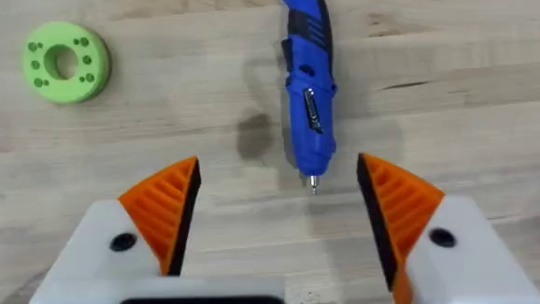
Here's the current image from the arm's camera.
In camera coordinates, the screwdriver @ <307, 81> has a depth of 0.354m.
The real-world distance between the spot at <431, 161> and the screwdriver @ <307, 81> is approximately 0.184m.
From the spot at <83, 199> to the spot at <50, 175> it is 0.048m.
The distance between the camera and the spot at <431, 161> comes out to 0.409m.
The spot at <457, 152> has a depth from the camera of 0.407m.
